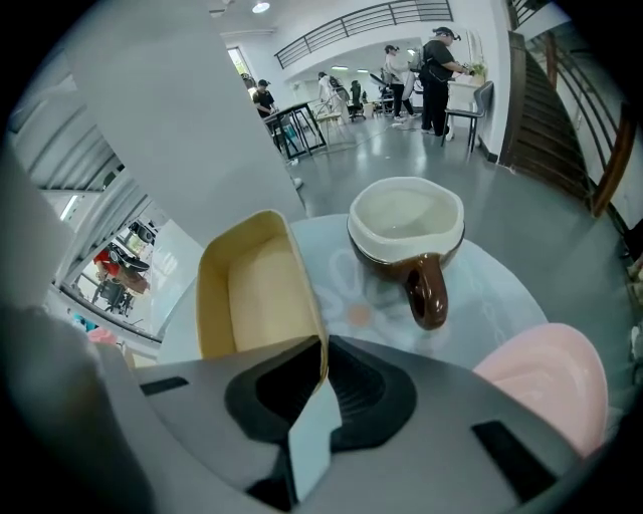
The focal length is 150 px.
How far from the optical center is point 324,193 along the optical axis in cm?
135.1

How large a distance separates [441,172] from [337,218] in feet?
4.977

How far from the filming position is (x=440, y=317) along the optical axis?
0.074 m

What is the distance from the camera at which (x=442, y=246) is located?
0.269 feet

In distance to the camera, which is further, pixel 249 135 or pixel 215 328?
pixel 249 135

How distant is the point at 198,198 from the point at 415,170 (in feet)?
5.305

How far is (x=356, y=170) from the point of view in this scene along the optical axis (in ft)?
4.693

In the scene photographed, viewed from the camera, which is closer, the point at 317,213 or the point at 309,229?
the point at 309,229

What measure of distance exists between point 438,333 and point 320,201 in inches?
52.22

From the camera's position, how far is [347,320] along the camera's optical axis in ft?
0.451

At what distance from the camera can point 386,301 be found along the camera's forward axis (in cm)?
13.5

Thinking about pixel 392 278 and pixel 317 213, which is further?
pixel 317 213

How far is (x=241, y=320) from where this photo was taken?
0.148 meters

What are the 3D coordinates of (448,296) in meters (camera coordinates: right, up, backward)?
(0.117, -0.036, -0.117)

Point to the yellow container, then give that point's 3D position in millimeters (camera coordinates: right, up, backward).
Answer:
[251, 300], at (-78, -46, -153)

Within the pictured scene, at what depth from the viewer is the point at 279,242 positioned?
165 mm

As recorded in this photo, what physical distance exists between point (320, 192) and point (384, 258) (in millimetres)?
1426

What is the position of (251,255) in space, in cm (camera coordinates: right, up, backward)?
(-8.6, 0.4, -17.1)
